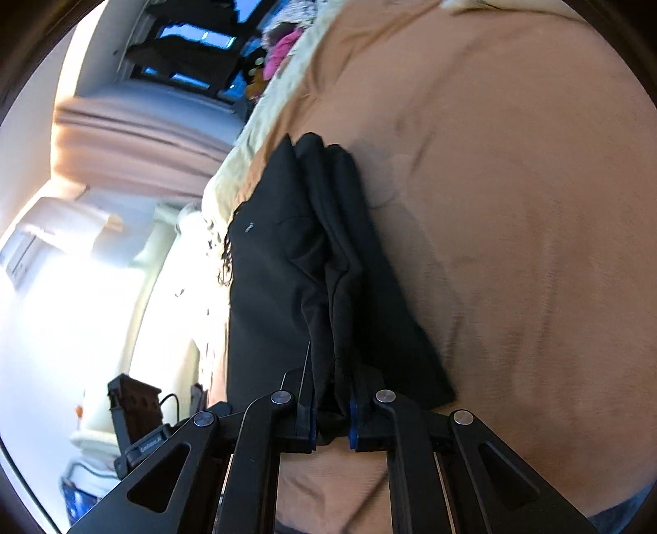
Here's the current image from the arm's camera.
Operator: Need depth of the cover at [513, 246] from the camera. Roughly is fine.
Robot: About 9cm.
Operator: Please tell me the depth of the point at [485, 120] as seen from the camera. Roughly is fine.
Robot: About 11cm.
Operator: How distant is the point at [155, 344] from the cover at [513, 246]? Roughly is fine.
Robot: About 148cm.
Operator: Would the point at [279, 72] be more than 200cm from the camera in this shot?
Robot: No.
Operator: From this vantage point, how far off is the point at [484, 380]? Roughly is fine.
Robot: About 9cm.
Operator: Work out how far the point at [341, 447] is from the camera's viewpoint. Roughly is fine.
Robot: About 15cm.
